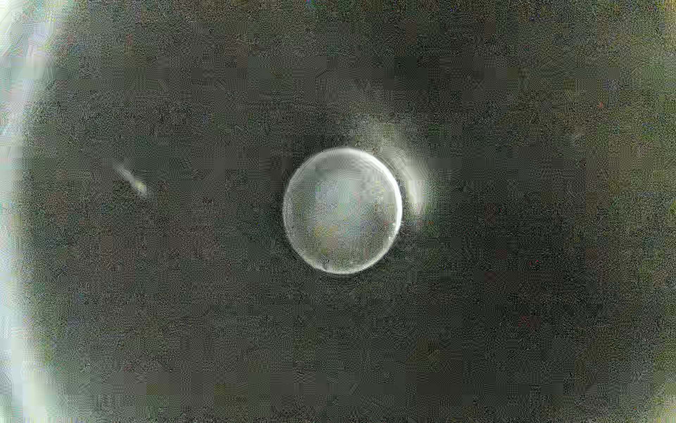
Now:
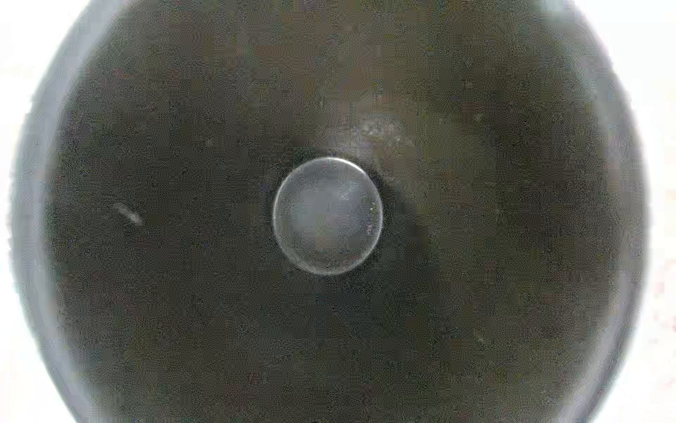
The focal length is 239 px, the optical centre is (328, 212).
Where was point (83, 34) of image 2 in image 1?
out of view
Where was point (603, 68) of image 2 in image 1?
out of view
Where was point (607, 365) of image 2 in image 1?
out of view
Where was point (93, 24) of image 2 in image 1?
out of view
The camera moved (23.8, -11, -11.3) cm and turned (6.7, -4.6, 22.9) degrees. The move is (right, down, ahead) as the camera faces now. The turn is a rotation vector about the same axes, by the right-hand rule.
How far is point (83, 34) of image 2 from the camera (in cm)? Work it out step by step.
In image 1: out of view, so can't triangulate
Estimated depth ≈ 4.6 cm
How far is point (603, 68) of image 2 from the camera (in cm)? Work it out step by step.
In image 1: out of view, so can't triangulate
Estimated depth ≈ 4.4 cm
